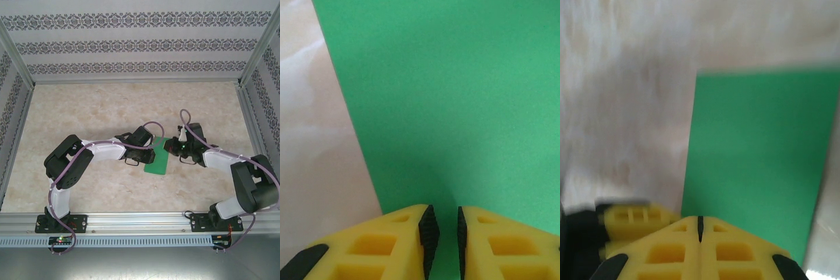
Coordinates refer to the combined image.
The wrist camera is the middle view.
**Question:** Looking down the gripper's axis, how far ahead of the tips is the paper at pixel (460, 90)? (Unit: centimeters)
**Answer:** 2.0

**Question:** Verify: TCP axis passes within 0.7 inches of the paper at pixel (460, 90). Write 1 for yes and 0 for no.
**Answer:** 0

